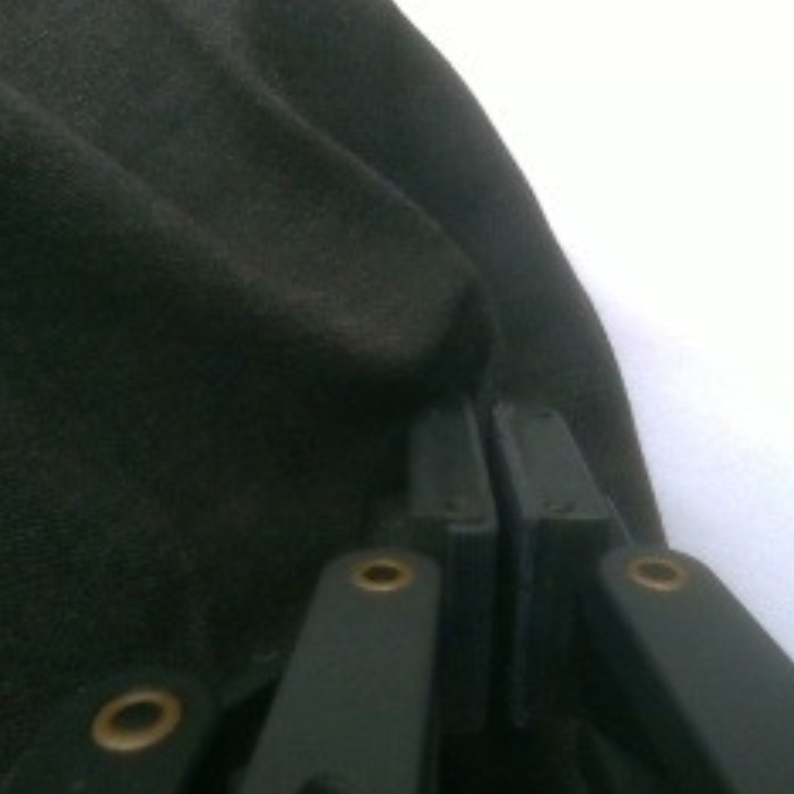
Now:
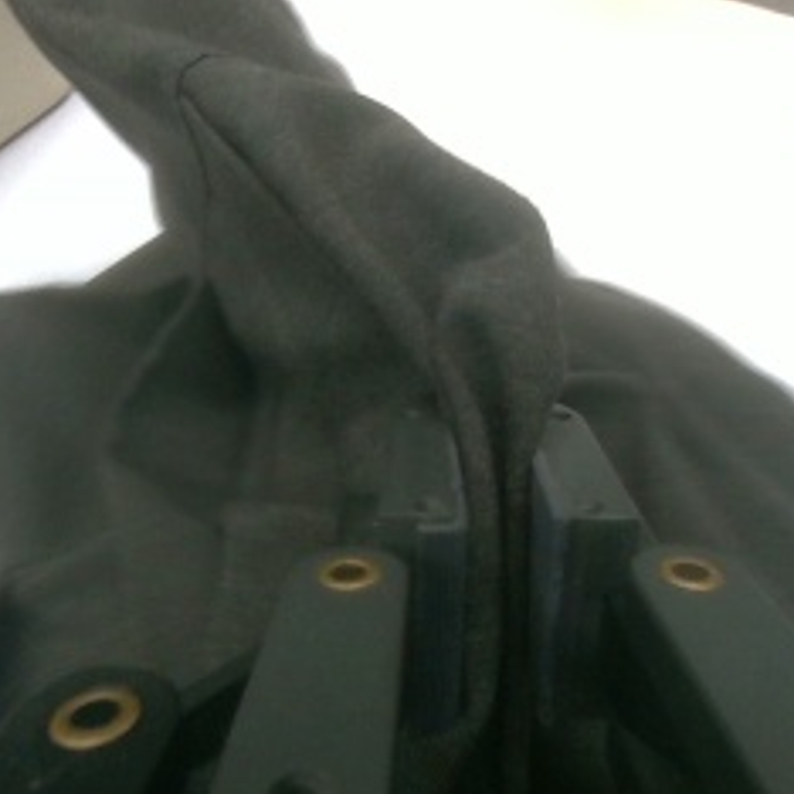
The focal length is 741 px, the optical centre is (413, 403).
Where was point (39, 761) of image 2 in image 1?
on the gripper
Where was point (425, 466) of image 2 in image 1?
on the gripper
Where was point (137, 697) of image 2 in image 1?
on the gripper
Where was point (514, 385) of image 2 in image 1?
moved
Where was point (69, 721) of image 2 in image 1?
on the gripper
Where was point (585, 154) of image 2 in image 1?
out of view
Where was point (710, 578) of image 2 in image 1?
on the gripper
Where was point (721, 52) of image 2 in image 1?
out of view
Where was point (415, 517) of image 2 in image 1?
on the gripper
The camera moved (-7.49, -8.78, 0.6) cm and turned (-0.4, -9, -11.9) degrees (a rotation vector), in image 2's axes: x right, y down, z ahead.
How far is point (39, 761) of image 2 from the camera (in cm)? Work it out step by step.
Match in image 1: it moves with the camera, so can't triangulate
Depth by eye ≈ 5.2 cm
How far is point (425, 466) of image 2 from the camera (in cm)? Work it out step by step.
Match in image 1: it moves with the camera, so can't triangulate
Depth by eye ≈ 9.0 cm
